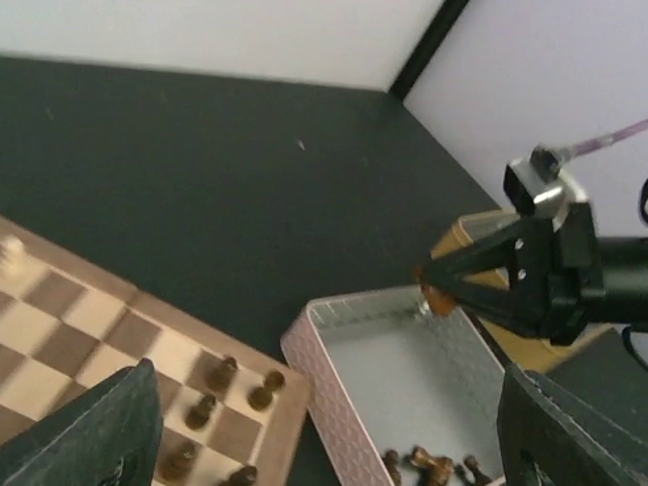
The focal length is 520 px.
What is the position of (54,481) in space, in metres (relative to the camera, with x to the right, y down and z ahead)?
(-0.032, 0.029, 0.063)

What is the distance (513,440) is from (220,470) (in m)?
0.266

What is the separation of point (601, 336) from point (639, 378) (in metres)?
0.064

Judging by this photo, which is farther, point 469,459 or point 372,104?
point 372,104

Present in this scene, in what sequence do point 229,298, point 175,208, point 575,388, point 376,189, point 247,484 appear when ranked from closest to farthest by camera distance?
point 247,484, point 229,298, point 175,208, point 575,388, point 376,189

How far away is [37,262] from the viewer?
13.79 inches

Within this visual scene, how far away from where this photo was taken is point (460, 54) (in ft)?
2.852

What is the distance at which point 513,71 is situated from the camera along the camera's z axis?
0.804 metres

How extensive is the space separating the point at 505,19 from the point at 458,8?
0.085 meters

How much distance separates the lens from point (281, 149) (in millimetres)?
629

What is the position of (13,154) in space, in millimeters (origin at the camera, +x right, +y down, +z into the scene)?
(-264, -76, 434)

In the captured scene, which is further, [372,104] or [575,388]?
[372,104]

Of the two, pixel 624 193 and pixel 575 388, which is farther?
pixel 624 193

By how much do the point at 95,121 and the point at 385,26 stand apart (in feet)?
1.683

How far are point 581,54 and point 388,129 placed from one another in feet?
0.978

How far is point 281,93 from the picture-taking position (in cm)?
72.9

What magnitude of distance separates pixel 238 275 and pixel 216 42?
1.217 ft

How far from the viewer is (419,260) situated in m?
0.601

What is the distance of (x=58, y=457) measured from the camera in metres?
0.063

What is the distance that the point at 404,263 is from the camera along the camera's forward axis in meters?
0.584

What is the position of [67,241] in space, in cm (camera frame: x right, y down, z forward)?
(-20.0, -0.2, 40.2)

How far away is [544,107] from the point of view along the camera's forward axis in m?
0.775

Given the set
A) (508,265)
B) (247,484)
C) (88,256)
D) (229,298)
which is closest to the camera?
(247,484)
